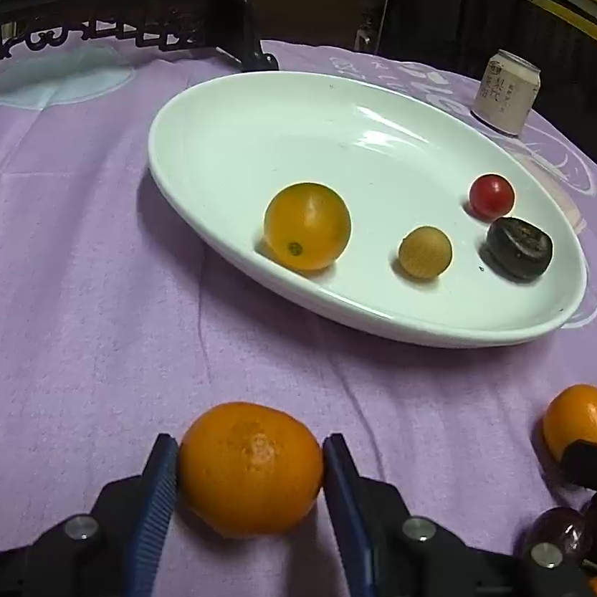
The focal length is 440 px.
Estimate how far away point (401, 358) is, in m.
0.18
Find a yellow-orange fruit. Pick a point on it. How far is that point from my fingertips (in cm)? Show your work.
Where the fingertips would meet: pixel (246, 449), depth ≈ 13.1 cm
Yellow-orange fruit: pixel (307, 226), depth ≈ 16.6 cm
Forward = object depth − fingertip depth = 16.6 − 13.1 = 3.5 cm
Right of the fingertips ≈ 2.4 cm
Down from the fingertips ≈ -7.6 cm
Distance = √(forward² + right² + down²) = √(3.5² + 2.4² + (-7.6)²) = 8.7 cm
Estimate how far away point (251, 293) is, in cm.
18.6
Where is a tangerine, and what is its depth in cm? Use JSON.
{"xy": [250, 468], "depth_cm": 10.2}
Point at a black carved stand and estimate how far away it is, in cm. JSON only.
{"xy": [34, 41], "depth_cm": 28.0}
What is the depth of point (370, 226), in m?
0.22
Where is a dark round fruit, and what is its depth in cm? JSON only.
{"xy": [519, 248], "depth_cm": 19.9}
